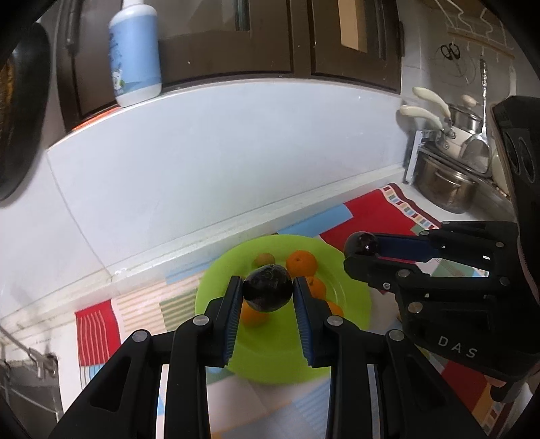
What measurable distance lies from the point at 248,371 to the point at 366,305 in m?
0.155

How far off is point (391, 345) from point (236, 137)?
0.251 metres

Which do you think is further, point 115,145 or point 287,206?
point 287,206

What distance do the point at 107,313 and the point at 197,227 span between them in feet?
0.650

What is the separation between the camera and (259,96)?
0.713ft

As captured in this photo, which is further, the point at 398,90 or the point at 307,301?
the point at 398,90

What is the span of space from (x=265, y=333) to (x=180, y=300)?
12.5 cm

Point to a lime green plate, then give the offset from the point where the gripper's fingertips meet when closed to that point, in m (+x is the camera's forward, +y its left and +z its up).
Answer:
(353,299), offset (0.102, -0.107, -0.053)

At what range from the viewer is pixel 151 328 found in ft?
0.722

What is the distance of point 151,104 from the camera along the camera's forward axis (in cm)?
16.2

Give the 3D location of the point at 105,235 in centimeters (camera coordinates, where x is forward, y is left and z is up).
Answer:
(20.7, 20.9, -0.9)

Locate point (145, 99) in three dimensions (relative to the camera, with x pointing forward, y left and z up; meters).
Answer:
(0.165, 0.135, 0.143)

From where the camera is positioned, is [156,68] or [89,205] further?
[89,205]

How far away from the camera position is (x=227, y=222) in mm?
299

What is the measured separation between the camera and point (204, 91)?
0.183m

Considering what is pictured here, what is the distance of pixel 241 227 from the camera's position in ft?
1.013

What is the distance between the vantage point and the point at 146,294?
247mm

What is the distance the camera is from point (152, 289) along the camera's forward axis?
9.97 inches
